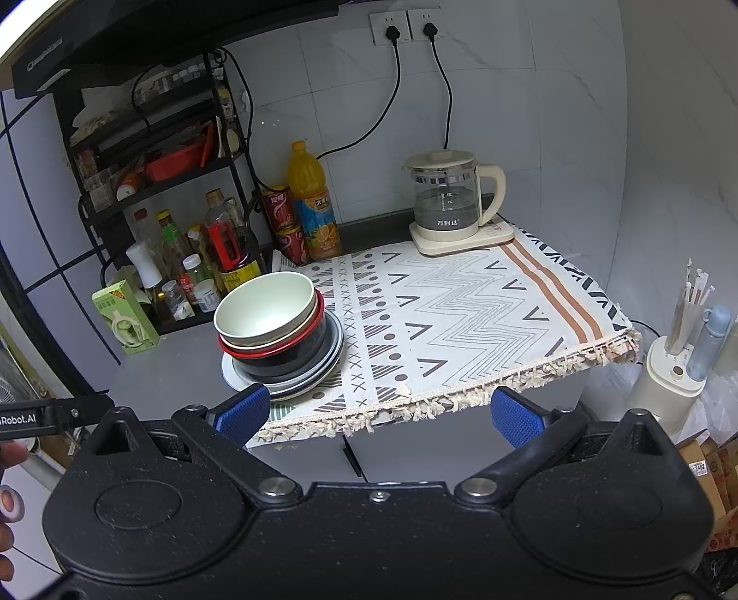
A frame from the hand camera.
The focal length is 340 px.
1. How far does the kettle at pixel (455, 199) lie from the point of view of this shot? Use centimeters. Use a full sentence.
In camera coordinates, the kettle at pixel (455, 199) has a depth of 66.4 centimeters.
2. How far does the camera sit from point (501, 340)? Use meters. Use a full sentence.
In camera coordinates, point (501, 340) has a depth of 0.501 meters.
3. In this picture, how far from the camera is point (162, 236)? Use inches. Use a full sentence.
The distance from the camera to point (162, 236) is 26.8 inches.
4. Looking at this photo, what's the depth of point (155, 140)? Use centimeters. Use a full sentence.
The distance between the lens and point (155, 140) is 59.0 centimeters.
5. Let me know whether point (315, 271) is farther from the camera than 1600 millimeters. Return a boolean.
False
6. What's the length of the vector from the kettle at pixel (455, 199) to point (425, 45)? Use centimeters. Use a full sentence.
The real-world distance between the kettle at pixel (455, 199) and point (425, 45) is approximately 38.7 centimeters.
